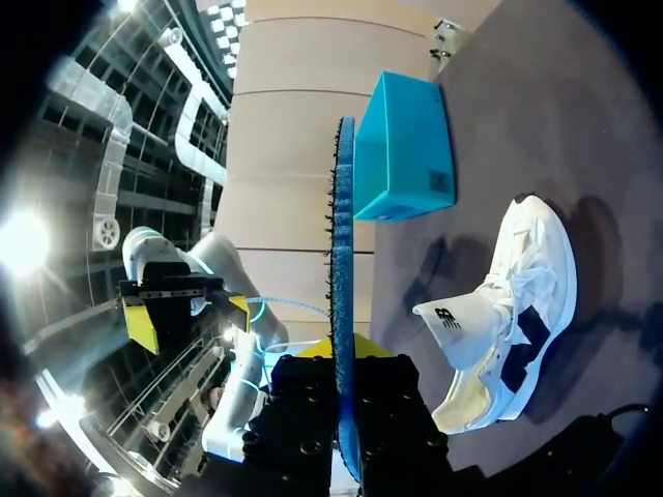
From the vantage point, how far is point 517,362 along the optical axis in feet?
0.476

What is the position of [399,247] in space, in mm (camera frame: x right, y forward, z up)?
(165, 665, 21)

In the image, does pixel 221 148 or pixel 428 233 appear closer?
pixel 428 233

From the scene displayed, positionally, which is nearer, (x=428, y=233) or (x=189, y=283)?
(x=189, y=283)

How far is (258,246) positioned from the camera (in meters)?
1.617

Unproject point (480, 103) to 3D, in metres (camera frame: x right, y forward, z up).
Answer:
(0.232, 0.255, 0.262)

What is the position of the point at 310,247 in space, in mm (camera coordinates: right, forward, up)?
(-279, 1678, 52)

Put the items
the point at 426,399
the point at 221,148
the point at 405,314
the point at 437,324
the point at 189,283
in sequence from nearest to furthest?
the point at 437,324 < the point at 189,283 < the point at 426,399 < the point at 405,314 < the point at 221,148

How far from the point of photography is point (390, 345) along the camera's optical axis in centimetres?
69.6

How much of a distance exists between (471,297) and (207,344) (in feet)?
26.355

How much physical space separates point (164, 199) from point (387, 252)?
5.951 m

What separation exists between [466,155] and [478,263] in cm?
19.5

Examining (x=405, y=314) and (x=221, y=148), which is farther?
(x=221, y=148)

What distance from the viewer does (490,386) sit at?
0.470ft

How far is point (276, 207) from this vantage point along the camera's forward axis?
5.546 feet

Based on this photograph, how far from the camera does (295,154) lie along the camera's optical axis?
1.701 metres

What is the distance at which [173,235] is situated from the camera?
15.323ft

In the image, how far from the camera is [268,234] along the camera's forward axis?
64.74 inches

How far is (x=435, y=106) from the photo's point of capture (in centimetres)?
35.9

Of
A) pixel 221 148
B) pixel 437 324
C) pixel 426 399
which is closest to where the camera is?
pixel 437 324

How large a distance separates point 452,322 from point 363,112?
77.89 inches

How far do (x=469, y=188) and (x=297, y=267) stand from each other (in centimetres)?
152.7

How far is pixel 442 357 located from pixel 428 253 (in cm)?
23.8
